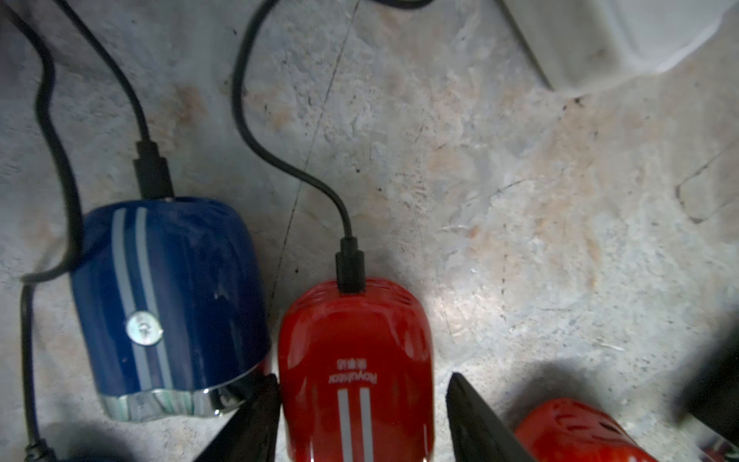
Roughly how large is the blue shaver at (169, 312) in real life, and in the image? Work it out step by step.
Actual span ~ 6.4 cm
Endpoints: (156, 199), (182, 415)
Span in the image = sqrt((182 - 156)**2 + (415 - 199)**2) = 218 px
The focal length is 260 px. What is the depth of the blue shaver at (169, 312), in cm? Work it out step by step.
Depth = focal length * actual span / span in the image = 260 * 6.4 / 218 = 7.6 cm
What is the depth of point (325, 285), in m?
0.097
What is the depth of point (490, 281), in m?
0.108
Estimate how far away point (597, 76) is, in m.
0.072
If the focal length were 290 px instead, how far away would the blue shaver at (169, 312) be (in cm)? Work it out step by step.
Depth = focal length * actual span / span in the image = 290 * 6.4 / 218 = 8.5 cm
